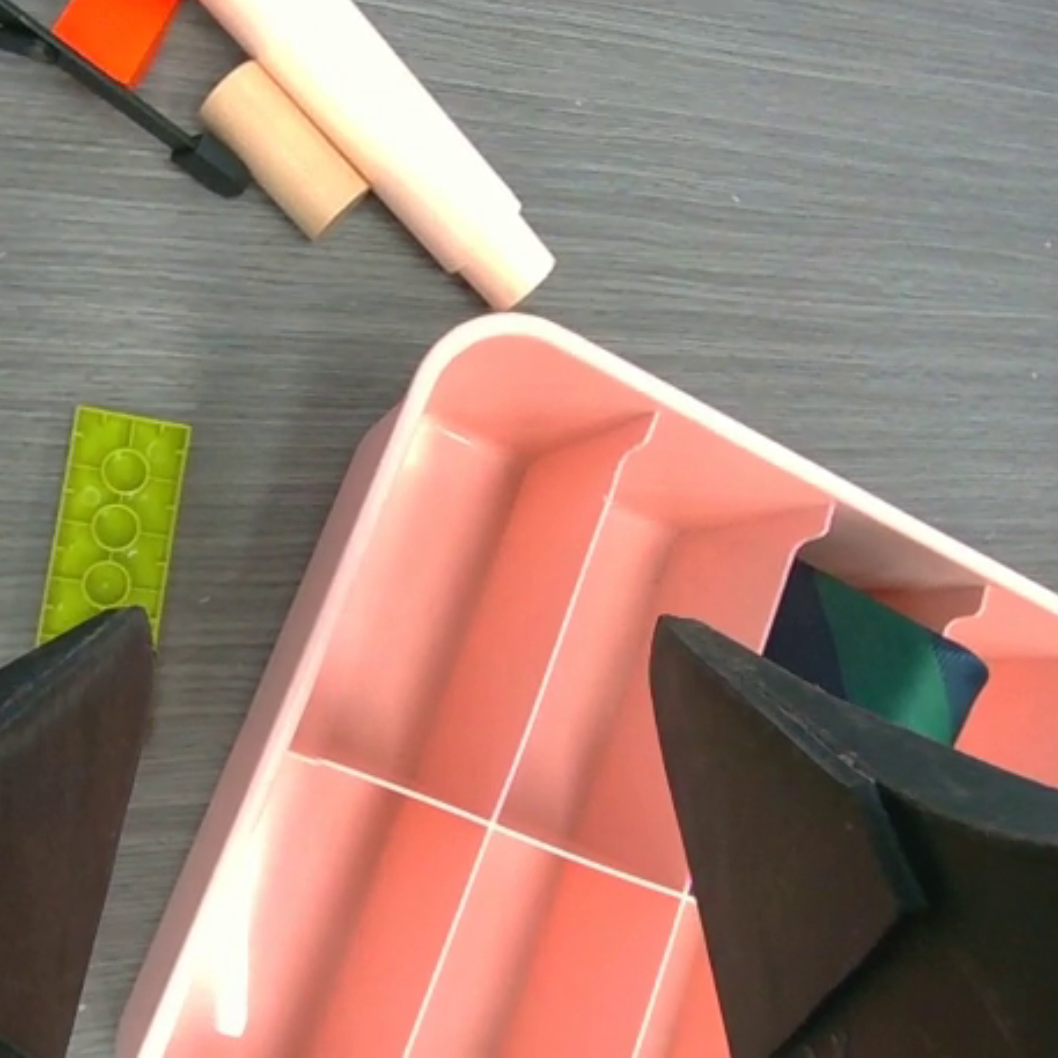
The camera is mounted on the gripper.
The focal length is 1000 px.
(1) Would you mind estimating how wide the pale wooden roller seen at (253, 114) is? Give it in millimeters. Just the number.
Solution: 23
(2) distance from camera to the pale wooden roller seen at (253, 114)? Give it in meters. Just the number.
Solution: 0.29
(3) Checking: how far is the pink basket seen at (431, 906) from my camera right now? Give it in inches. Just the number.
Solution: 10
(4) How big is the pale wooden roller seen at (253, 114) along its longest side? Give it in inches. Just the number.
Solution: 2
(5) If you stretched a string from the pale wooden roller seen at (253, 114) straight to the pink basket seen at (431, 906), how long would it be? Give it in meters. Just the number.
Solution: 0.23
